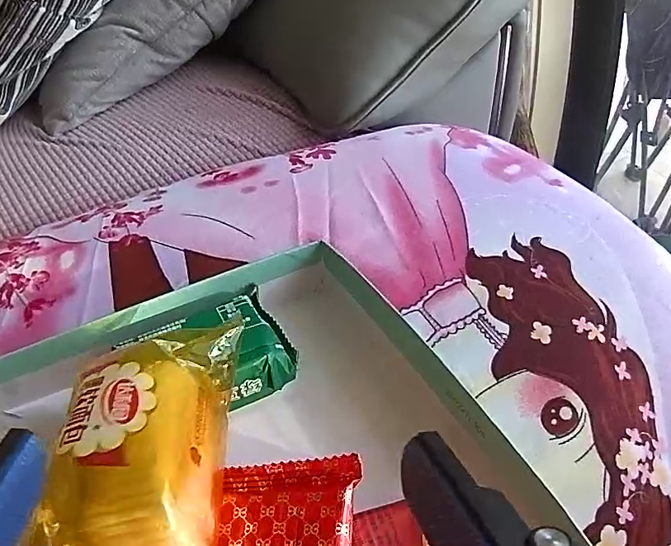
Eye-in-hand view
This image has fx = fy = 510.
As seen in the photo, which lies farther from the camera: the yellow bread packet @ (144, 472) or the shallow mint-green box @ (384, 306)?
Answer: shallow mint-green box
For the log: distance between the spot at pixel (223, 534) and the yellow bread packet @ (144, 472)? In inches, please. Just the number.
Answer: 1.4
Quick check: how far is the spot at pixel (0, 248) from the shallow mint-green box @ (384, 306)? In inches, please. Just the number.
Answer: 10.6
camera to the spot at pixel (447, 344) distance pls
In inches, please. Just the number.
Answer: 9.3
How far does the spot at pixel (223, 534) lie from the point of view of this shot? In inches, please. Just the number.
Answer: 5.4
